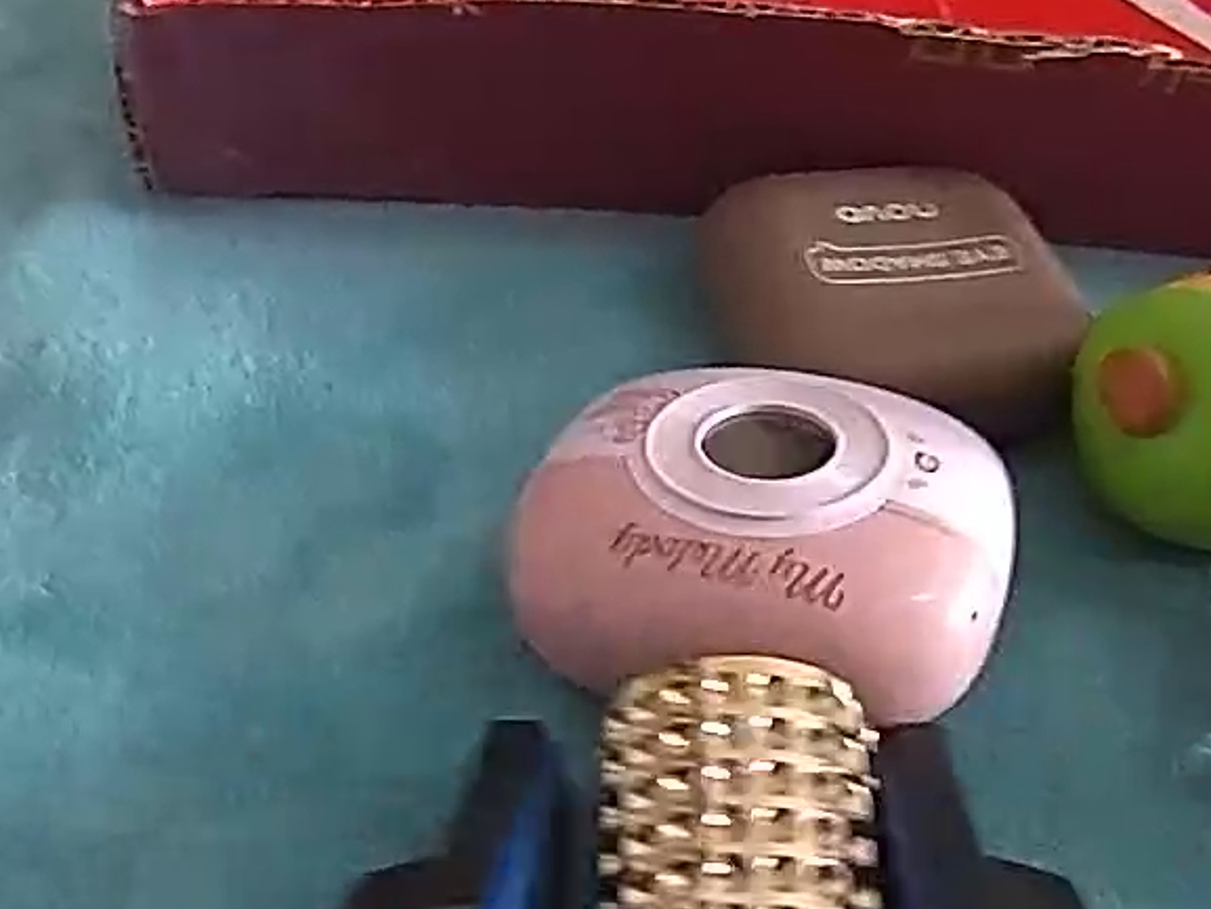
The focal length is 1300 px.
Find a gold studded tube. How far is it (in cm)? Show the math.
Position in the image: (735, 767)
Edges: (601, 865), (876, 865)
Apparent size = 876 − 601 = 275 px
Physical size ≈ 2.3 cm
Depth = focal length × physical size / apparent size = 1300 × 2.3 / 275 = 10.9 cm
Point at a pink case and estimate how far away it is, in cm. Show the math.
Position in the image: (863, 559)
Edges: (514, 513), (1011, 566)
Apparent size = √((1011 − 514)² + (566 − 513)²) = 500 px
Physical size ≈ 5.1 cm
Depth = focal length × physical size / apparent size = 1300 × 5.1 / 500 = 13.3 cm
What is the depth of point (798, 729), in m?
0.11
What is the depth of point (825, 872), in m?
0.10
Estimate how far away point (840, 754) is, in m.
0.11
